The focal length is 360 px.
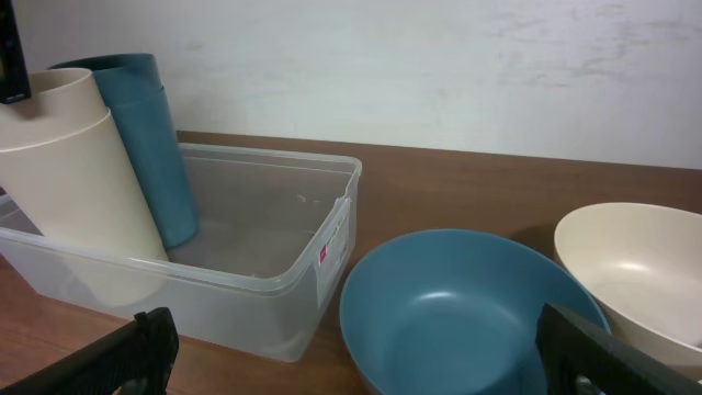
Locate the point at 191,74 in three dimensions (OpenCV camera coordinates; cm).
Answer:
(-30.5, -23.8, 69.1)

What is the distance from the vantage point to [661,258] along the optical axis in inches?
13.33

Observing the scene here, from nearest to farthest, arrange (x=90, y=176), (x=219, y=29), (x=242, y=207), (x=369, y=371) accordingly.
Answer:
(x=369, y=371) → (x=90, y=176) → (x=242, y=207) → (x=219, y=29)

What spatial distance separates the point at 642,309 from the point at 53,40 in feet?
3.560

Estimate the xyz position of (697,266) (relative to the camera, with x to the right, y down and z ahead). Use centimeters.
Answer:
(31.8, 6.4, 32.2)

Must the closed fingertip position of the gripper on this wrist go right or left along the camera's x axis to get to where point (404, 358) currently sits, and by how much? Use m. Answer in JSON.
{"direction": "right", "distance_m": 0.043}

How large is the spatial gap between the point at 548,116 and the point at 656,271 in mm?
273

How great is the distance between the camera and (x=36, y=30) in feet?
2.477

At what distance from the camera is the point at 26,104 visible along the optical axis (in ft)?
0.755

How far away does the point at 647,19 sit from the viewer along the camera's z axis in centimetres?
44.0

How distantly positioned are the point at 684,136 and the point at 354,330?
1.820 feet

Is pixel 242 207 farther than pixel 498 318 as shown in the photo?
Yes

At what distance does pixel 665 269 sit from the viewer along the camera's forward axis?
33.7 cm

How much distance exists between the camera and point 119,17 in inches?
26.48

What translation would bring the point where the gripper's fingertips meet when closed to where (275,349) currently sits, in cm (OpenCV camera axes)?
(-5.4, 8.0, 17.2)

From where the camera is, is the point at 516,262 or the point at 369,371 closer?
the point at 369,371

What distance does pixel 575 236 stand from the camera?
336 mm

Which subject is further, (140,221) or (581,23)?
(581,23)

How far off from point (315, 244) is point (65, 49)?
33.59 inches

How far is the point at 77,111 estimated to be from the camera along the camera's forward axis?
0.848 feet

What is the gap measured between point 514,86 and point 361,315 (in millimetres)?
434

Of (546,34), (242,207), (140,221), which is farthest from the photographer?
(546,34)

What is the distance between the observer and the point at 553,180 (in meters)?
0.496

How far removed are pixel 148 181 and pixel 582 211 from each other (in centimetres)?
42.8

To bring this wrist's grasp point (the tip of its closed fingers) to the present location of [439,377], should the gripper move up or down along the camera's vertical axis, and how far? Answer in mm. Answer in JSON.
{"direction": "down", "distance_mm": 96}

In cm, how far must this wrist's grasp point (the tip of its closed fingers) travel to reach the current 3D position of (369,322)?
18.7

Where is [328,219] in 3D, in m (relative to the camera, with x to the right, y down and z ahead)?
(-0.015, 0.018, 0.270)
